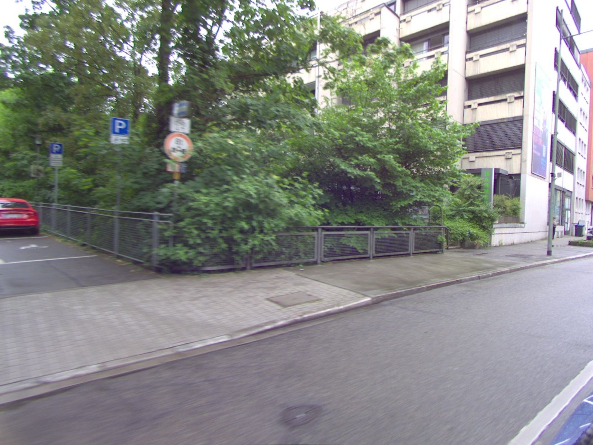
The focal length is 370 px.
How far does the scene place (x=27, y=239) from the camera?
13316 mm

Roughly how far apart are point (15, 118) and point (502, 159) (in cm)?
3187

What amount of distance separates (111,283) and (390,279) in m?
5.66

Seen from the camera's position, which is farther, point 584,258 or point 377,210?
point 584,258

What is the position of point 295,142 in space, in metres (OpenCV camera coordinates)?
(-0.04, -3.15, 14.97)

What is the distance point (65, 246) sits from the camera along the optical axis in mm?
11457

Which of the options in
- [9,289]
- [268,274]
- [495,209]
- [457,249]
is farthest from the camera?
[495,209]

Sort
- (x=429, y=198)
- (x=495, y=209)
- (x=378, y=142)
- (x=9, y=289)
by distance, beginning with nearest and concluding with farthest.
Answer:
(x=9, y=289) < (x=429, y=198) < (x=378, y=142) < (x=495, y=209)

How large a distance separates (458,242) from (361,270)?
957 cm

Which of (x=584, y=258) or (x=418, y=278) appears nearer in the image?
(x=418, y=278)

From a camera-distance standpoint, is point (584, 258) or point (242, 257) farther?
point (584, 258)

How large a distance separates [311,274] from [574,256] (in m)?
13.4

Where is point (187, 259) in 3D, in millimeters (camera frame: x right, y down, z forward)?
(-2220, 714, 7531)

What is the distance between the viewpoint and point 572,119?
31099mm

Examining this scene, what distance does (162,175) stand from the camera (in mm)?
9429

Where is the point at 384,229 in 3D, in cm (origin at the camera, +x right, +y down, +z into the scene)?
(316, 25, 1313)

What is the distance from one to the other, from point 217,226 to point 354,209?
737 centimetres

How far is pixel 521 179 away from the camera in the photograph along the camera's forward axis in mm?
22582

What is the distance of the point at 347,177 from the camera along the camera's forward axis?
534 inches

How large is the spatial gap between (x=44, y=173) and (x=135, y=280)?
56.4ft

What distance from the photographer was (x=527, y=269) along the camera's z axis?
10.9 metres

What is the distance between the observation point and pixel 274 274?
796 centimetres

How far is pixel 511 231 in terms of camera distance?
19995mm
